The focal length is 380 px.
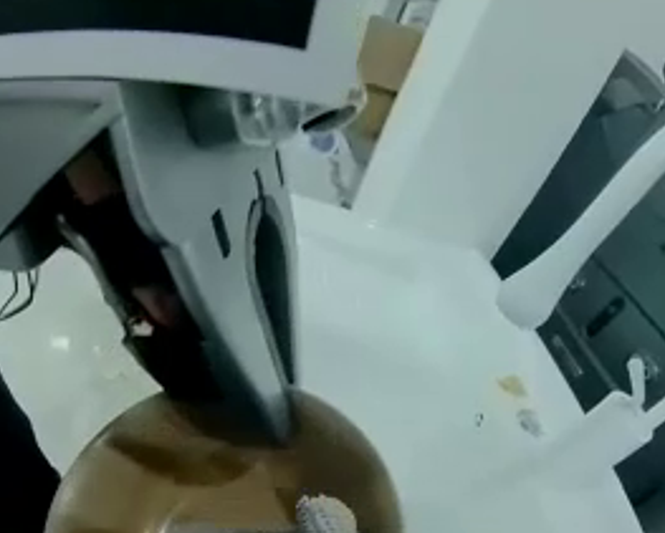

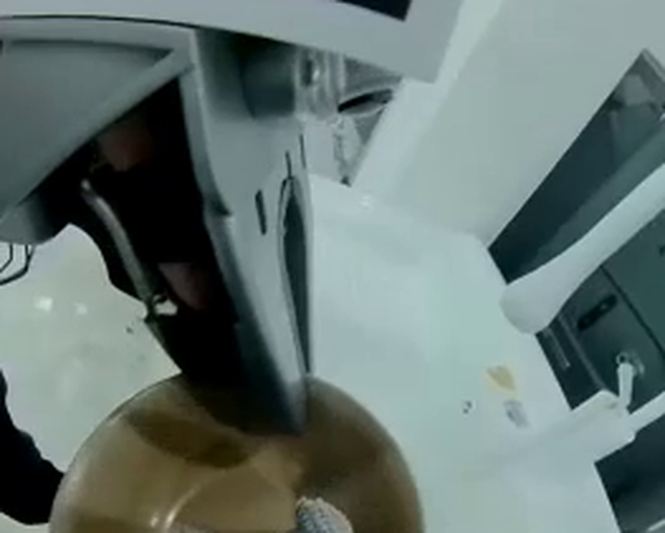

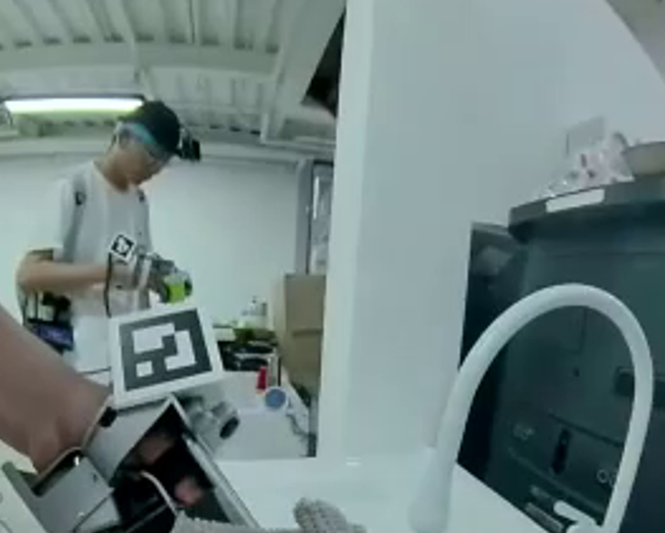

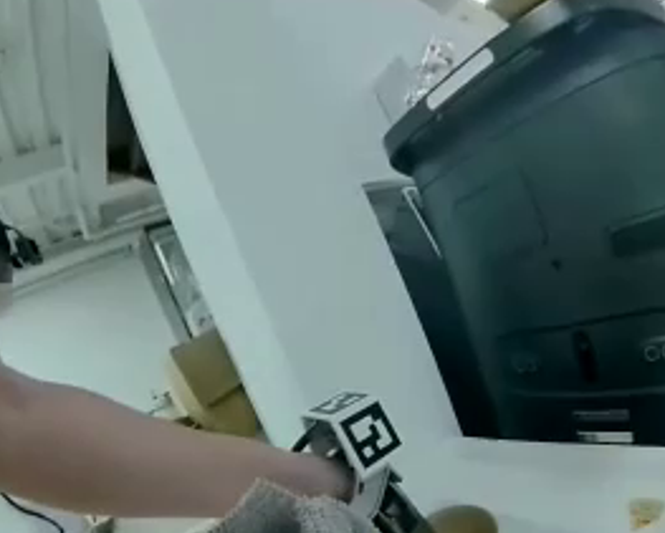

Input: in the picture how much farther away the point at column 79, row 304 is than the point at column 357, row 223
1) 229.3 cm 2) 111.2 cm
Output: 1)
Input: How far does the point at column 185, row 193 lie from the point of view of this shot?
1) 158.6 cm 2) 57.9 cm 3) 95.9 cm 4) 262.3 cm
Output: 2)
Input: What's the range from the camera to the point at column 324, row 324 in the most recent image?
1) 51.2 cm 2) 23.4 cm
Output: 1)
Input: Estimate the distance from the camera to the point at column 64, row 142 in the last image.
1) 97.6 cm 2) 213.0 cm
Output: 2)
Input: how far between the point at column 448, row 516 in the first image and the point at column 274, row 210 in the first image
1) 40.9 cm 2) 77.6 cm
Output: 1)
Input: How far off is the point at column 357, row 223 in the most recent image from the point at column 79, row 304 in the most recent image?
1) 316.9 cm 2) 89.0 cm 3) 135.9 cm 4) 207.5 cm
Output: 1)
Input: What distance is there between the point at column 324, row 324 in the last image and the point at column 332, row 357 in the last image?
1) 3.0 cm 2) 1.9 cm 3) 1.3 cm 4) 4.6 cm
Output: 4)
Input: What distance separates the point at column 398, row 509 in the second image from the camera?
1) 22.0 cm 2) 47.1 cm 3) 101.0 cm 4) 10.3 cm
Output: 4)
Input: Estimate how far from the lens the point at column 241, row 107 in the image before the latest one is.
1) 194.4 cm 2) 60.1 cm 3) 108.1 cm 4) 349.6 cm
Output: 4)
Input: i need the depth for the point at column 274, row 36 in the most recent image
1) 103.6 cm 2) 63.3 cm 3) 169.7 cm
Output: 2)
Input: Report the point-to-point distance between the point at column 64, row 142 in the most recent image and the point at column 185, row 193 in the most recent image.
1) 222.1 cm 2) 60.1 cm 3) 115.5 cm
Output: 1)
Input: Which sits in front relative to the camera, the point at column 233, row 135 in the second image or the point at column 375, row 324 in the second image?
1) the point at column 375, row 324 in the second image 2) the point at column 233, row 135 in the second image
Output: 2)
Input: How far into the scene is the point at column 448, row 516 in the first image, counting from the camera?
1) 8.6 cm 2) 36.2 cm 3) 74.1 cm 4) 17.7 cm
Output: 2)
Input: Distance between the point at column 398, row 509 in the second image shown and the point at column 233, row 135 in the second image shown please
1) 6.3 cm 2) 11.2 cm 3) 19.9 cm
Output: 2)
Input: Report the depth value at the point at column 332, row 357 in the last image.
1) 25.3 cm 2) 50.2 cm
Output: 2)
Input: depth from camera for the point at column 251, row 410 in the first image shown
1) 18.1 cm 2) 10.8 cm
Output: 2)
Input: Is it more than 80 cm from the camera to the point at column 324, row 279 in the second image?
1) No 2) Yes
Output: 1)
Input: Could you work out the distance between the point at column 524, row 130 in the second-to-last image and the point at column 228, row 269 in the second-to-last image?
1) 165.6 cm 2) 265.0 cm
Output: 2)
